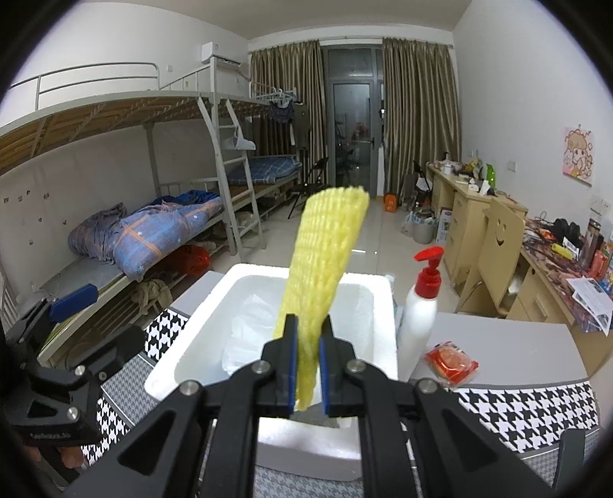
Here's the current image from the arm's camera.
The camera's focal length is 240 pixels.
What depth would a depth sensor at the camera report for point (229, 251)? Tell me briefly.
=> Approximately 2.26 m.
For this image, determine the depth of point (370, 130). Tell me briefly.
=> Approximately 3.21 m.
Quick check: how far is point (370, 130) from point (229, 251)? Tell me briefly.
=> Around 2.81 m.
Relative to the camera, is point (182, 91) nearer than point (264, 248)? (Y/N)
=> Y
Give me the range from the camera to point (443, 222). Answer in a sentence.
=> It's 2.12 m away.
Give the depth of point (245, 212) relative to the camera. Tell me briefly.
=> Maybe 2.39 m.
What is the true 3D distance from point (443, 222) to point (182, 91)? Tell me briefly.
=> 2.60 m or so.
